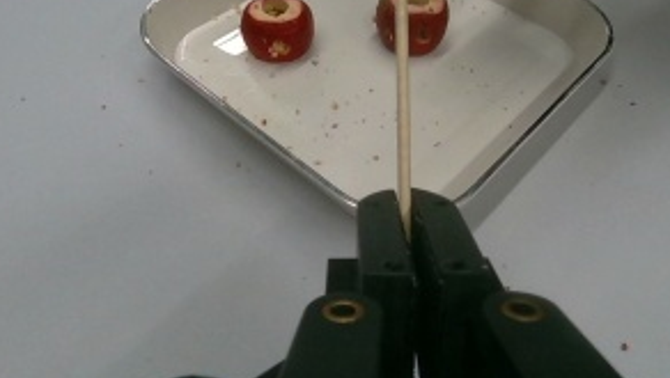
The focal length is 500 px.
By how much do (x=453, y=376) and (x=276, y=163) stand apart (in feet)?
0.399

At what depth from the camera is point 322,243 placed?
6.33 inches

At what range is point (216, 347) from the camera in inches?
5.53

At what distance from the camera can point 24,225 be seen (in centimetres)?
16.4

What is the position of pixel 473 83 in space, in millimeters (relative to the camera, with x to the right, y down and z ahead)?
(57, -43, 203)

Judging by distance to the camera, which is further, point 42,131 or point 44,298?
point 42,131

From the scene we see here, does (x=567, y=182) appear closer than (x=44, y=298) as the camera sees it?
No

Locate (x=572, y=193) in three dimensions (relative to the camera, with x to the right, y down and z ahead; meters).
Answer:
(0.085, 0.002, 0.174)

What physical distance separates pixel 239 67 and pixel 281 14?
0.027 meters

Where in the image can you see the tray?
[549, 117]

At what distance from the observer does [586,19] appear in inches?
8.30

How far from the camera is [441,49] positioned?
0.215m

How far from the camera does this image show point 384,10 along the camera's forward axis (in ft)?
0.660

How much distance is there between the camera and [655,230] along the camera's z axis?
0.166m

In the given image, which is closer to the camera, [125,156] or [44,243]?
[44,243]

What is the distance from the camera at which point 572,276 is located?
6.10 inches

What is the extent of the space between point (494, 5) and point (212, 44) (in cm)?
13.1

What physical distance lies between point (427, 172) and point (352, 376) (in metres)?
0.128

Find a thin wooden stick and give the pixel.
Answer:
(400, 65)
